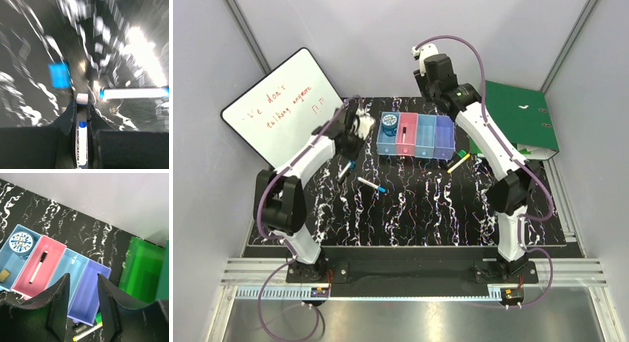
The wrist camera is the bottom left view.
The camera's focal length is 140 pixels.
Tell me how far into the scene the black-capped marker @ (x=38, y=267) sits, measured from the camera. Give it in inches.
16.8in

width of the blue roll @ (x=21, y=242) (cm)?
6.3cm

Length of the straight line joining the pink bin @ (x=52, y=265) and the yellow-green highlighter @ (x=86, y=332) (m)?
0.231m

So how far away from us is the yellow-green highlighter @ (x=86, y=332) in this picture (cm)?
41.6cm

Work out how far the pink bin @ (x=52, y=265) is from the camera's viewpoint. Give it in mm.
440mm

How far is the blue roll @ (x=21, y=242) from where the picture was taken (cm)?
36.5cm

